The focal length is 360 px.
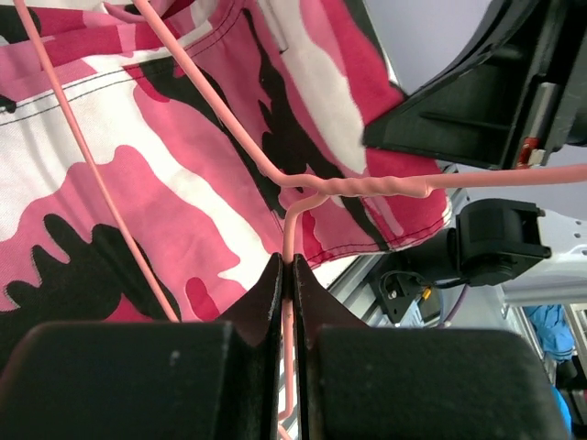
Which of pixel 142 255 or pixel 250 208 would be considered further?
pixel 250 208

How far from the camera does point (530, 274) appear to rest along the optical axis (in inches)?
14.73

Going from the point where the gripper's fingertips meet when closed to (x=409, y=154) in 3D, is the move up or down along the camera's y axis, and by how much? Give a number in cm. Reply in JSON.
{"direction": "up", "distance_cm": 6.0}

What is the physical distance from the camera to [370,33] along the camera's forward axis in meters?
0.207

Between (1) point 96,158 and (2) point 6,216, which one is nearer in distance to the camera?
(2) point 6,216

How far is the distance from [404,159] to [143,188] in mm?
163

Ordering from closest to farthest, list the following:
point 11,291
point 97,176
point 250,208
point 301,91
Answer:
point 11,291, point 97,176, point 301,91, point 250,208

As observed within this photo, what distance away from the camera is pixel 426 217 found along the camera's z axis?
0.233m

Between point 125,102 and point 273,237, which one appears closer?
point 125,102

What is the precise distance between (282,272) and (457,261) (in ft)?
1.077

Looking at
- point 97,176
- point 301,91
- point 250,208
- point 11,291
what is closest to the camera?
point 11,291

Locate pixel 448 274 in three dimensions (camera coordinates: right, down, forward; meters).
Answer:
(0.180, 0.061, 0.419)

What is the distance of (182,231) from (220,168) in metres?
0.058

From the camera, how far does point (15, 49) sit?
18.7cm

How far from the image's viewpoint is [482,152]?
0.216 m

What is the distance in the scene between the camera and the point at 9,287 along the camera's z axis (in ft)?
0.524

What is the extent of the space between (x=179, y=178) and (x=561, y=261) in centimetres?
36.9

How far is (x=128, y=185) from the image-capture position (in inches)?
8.37

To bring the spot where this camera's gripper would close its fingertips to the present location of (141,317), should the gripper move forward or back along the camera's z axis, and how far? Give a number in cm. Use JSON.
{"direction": "forward", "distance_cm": 5.6}

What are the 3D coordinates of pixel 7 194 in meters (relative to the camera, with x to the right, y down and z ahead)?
(-0.133, -0.013, 0.165)

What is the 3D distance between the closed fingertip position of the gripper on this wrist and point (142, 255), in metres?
0.112

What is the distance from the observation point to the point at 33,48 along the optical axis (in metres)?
0.192

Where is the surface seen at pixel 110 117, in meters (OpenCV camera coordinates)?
(-0.109, -0.062, 0.212)

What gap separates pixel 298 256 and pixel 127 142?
13.9cm

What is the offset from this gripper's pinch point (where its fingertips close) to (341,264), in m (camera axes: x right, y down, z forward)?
(0.053, 0.026, 0.230)

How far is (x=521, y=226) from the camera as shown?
0.375 metres

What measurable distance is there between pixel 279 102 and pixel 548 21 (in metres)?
0.157
